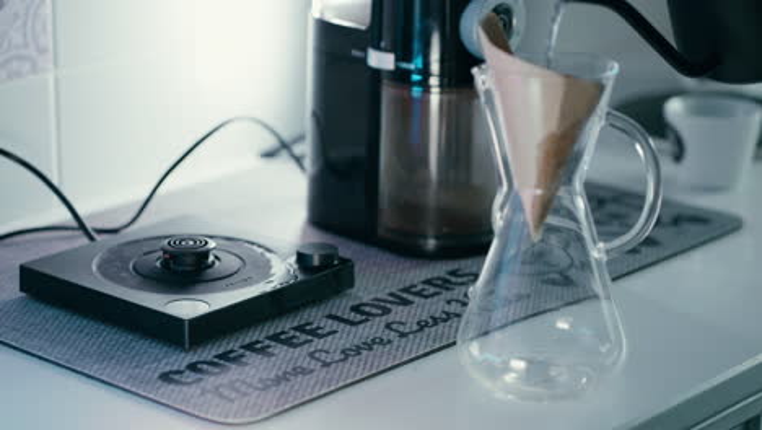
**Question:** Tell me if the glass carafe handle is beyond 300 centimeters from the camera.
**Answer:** No.

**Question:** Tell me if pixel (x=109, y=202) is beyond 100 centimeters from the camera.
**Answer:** Yes.

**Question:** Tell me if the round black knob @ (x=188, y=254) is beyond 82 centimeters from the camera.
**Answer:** Yes.

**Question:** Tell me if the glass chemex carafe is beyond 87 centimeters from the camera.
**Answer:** Yes.

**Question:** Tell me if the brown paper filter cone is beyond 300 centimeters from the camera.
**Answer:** No.

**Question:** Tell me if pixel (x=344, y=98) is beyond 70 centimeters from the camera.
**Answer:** Yes.

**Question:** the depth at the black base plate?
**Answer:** Approximately 141 centimeters.

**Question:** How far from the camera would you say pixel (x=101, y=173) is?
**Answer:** The camera is 170 centimeters from pixel (x=101, y=173).

